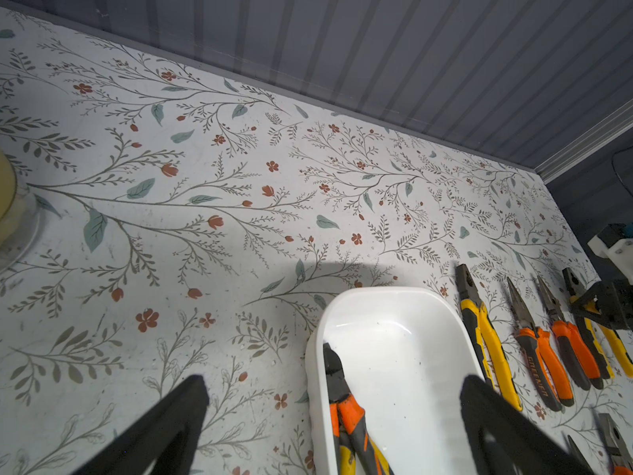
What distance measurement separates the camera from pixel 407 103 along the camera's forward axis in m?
0.52

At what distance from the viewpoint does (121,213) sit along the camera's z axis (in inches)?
10.31

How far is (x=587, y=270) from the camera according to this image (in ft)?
1.76

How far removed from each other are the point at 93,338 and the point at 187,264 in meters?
0.08

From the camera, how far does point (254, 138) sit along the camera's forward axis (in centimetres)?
36.7

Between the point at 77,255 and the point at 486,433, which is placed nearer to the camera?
the point at 486,433

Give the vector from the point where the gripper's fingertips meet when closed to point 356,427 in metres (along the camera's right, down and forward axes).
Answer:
(0.027, 0.093, 0.118)

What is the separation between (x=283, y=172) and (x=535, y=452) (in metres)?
0.34

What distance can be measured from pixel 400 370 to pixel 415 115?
46.6 cm

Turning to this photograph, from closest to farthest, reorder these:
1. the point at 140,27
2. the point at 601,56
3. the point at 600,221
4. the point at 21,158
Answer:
the point at 21,158 → the point at 140,27 → the point at 601,56 → the point at 600,221

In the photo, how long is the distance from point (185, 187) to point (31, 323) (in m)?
0.16

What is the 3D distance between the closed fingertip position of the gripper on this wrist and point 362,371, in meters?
0.20

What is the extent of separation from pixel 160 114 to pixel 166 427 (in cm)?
34.6

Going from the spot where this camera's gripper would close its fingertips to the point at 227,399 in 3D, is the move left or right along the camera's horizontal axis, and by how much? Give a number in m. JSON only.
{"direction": "left", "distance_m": 0.078}

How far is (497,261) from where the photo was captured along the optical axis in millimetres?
442

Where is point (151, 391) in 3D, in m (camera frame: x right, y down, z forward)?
(-0.124, 0.109, 0.210)

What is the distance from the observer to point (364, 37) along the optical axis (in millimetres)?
413

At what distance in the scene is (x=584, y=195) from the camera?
63.4 centimetres

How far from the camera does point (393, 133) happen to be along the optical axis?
502 millimetres

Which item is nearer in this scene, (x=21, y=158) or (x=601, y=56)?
(x=21, y=158)

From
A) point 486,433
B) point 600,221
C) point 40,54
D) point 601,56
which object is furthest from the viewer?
point 600,221

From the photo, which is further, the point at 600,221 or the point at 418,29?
the point at 600,221

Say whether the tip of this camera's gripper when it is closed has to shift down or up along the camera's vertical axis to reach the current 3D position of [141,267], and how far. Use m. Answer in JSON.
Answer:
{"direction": "up", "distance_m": 0.026}

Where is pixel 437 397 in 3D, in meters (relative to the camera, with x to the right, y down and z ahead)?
(0.129, 0.158, 0.275)

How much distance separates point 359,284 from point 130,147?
288 millimetres

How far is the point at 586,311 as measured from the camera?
409 millimetres

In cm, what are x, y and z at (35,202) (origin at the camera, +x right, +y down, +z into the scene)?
(-22.6, -2.6, 22.9)
